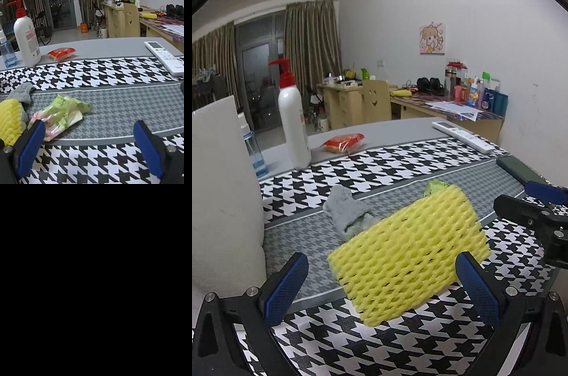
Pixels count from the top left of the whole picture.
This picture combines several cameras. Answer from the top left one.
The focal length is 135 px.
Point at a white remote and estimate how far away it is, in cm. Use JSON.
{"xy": [166, 58], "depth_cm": 29.2}
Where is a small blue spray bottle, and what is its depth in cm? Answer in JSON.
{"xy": [7, 54], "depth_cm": 36.9}
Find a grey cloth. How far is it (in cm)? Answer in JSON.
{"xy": [22, 93], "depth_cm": 24.3}
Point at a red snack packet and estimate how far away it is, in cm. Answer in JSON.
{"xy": [61, 52], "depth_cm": 35.6}
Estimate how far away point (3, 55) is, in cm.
36.7
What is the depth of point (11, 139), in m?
0.12
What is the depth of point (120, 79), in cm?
27.3
